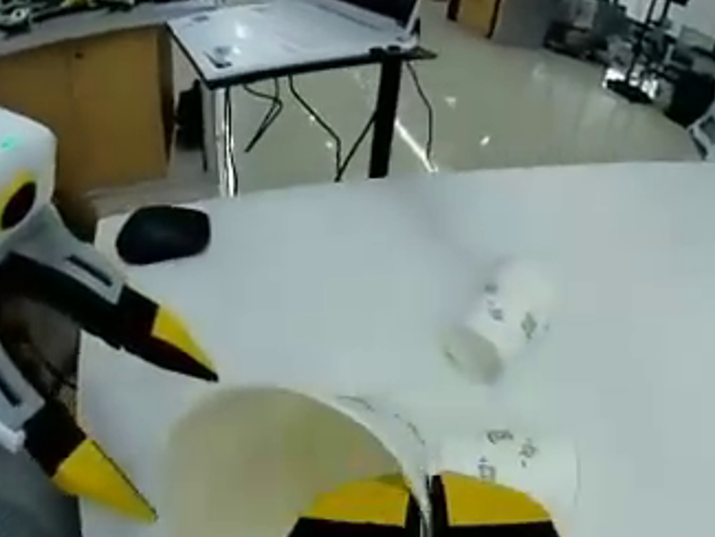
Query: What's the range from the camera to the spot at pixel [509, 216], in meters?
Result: 0.528
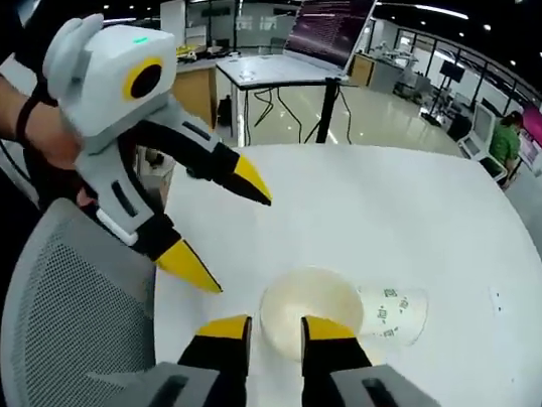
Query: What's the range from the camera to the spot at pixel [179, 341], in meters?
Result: 0.192
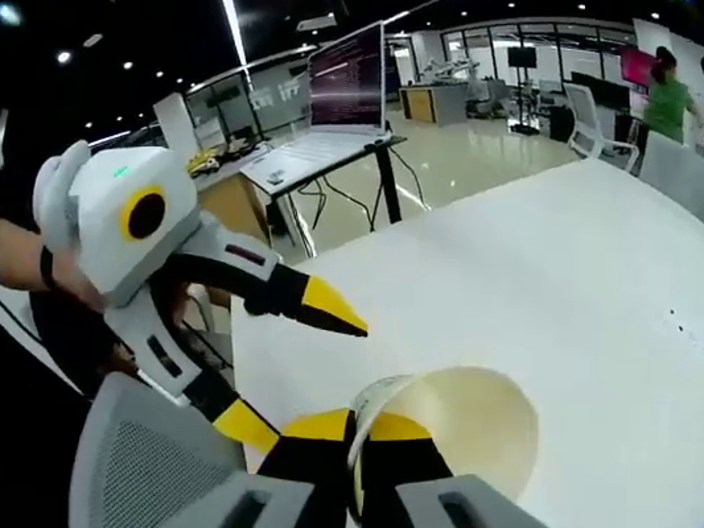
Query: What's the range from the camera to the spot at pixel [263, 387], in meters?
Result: 0.309
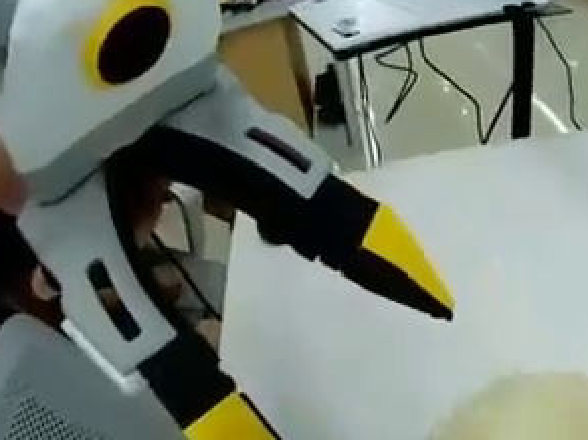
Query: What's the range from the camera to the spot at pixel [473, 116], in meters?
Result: 1.939
